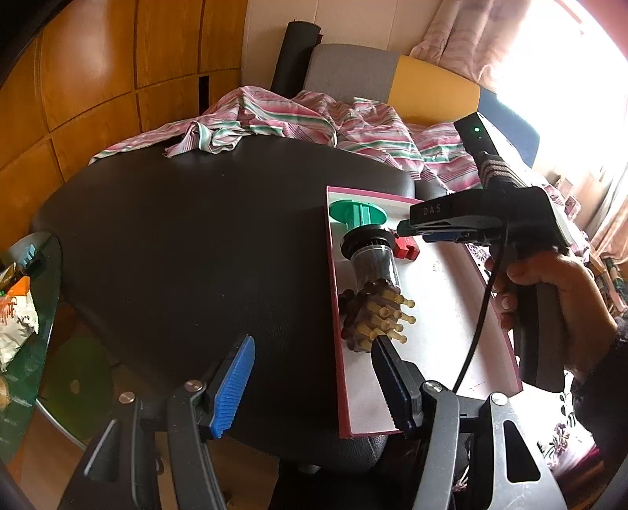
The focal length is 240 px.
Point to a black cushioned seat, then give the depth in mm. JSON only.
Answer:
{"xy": [176, 235], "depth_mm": 278}

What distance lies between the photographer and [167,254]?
257 millimetres

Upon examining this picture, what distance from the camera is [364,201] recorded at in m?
0.33

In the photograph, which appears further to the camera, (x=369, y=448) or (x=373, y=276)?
(x=373, y=276)

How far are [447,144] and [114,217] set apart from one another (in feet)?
2.96

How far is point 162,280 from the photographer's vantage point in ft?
0.76

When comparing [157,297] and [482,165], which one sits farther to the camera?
[157,297]

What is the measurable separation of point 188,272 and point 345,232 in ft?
0.64

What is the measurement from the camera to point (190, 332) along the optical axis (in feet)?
0.66

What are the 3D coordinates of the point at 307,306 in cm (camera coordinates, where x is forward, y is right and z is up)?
(23.6, -0.4, -3.1)

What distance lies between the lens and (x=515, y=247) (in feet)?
0.42

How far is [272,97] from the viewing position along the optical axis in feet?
1.91

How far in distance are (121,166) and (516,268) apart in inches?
28.29

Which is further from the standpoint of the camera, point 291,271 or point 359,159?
point 359,159

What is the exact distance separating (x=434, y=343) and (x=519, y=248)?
0.12 meters

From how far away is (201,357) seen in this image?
188mm

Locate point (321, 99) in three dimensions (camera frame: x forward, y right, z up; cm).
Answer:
(78.7, 3.8, 70.8)

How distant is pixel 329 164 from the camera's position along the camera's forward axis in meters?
0.45
